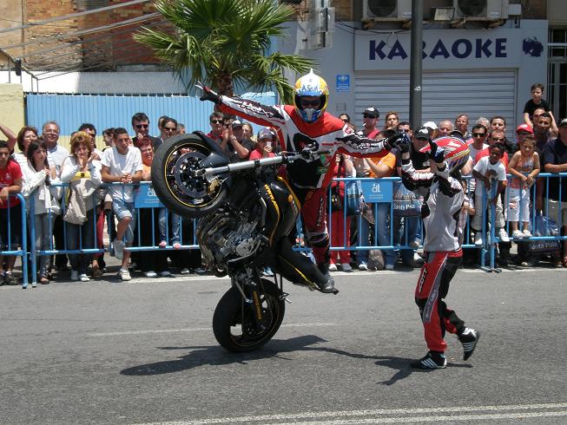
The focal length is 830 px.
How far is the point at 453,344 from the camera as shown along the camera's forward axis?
6988 mm

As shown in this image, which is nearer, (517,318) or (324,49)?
(517,318)

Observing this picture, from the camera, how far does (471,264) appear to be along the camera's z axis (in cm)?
1098

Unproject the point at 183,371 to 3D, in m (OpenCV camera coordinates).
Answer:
(-0.75, 1.20, 6.22)

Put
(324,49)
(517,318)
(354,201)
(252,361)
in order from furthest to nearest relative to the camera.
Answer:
(324,49)
(354,201)
(517,318)
(252,361)

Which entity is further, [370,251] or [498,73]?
[498,73]

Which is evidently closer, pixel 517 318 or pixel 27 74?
pixel 517 318

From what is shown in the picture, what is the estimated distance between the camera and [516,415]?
17.3 ft

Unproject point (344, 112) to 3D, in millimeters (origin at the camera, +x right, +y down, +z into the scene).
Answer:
(1380, -2278, 18750)

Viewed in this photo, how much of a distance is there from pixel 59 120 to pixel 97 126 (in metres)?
0.81

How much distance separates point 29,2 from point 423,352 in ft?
57.4

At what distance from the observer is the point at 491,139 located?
37.6ft

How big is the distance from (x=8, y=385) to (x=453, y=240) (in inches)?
137

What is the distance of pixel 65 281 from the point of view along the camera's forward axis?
1022 centimetres

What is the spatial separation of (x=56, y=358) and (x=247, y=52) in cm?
784

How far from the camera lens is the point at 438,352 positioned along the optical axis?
628cm

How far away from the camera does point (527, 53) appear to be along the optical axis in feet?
62.5

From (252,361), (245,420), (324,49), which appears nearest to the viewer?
(245,420)

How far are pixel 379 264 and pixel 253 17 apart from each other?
4.77 m

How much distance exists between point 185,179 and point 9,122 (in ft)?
40.4

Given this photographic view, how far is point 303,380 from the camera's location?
6.01 metres

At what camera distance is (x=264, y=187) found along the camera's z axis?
256 inches

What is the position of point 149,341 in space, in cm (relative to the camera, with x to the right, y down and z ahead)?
(-117, 113, 720)
